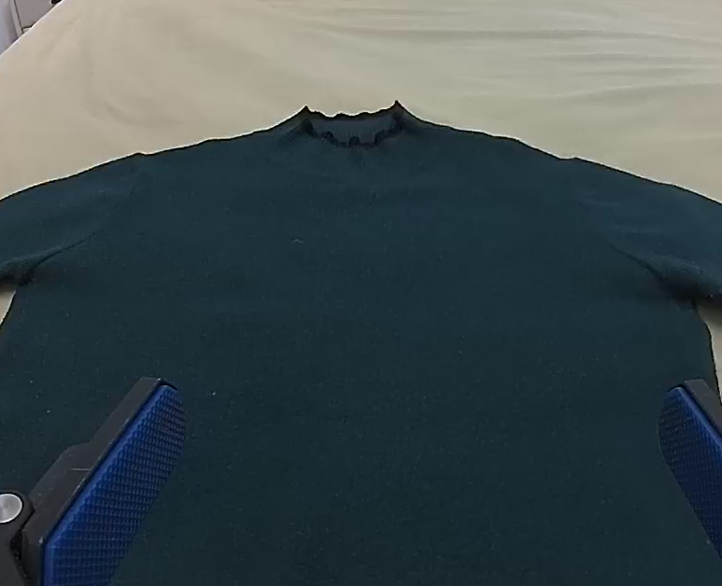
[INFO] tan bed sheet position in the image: 402,20
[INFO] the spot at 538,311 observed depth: 0.305 metres.
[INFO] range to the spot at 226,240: 0.360 metres.
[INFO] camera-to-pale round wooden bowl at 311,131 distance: Pale round wooden bowl not visible.
